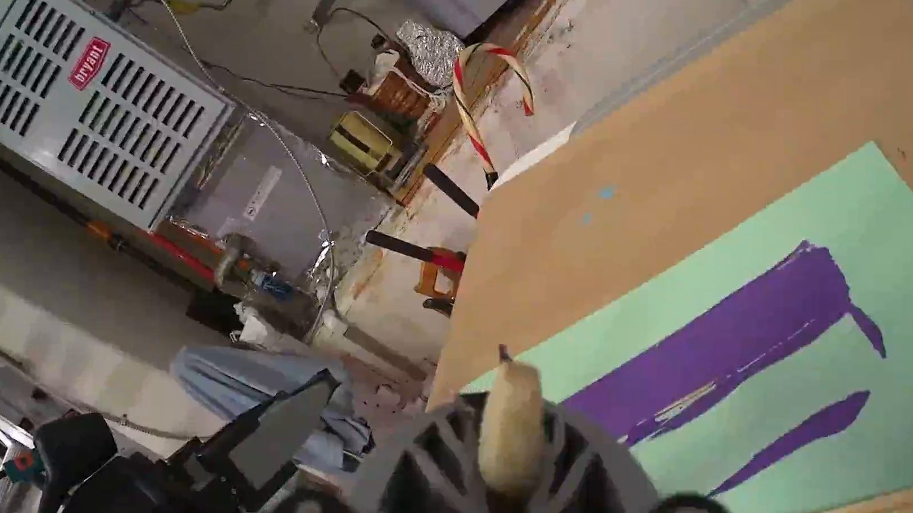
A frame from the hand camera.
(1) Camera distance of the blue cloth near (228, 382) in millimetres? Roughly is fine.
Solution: 1033 millimeters
